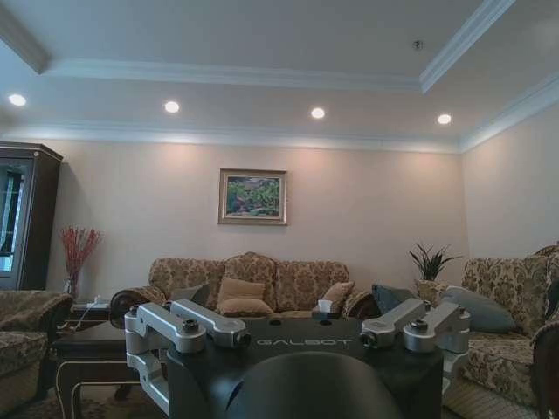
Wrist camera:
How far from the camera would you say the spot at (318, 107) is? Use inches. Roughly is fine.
141

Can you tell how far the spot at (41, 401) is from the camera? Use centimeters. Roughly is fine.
214

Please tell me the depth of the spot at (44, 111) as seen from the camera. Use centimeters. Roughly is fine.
371

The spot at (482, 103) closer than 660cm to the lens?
Yes

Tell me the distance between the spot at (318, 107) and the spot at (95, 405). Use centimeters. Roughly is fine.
314

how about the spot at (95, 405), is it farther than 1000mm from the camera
Yes

